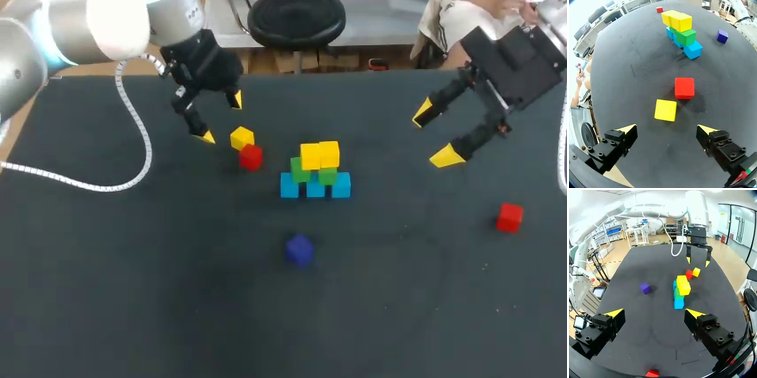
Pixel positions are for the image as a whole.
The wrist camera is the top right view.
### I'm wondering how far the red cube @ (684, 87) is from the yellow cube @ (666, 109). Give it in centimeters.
4.6 centimeters

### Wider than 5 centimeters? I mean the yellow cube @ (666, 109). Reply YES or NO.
NO

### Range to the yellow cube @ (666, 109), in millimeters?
129 millimeters

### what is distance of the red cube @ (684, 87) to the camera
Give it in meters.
0.132 meters

